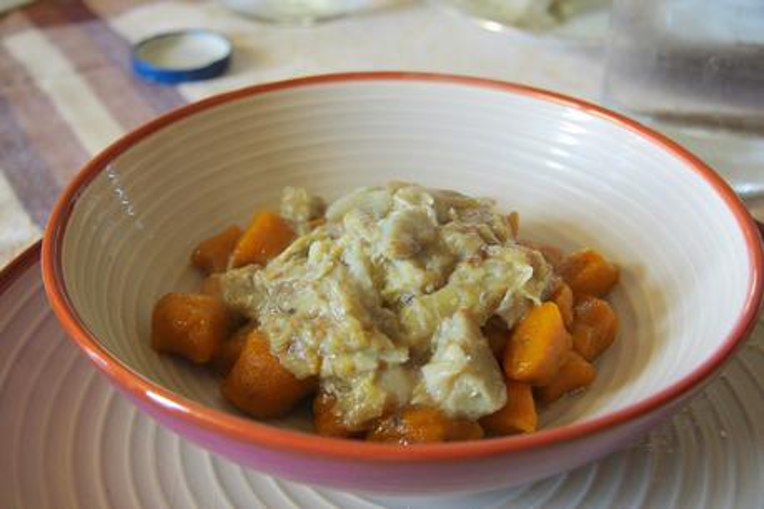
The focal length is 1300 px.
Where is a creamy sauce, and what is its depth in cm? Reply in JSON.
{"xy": [391, 296], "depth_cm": 34.4}
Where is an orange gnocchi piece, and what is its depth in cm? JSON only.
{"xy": [263, 381], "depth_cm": 33.2}
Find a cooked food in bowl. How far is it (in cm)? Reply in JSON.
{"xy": [391, 316], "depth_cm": 34.0}
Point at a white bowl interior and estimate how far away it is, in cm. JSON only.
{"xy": [428, 150], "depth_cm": 41.4}
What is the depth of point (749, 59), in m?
0.437
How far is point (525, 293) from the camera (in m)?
0.338
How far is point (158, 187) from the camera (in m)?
0.382
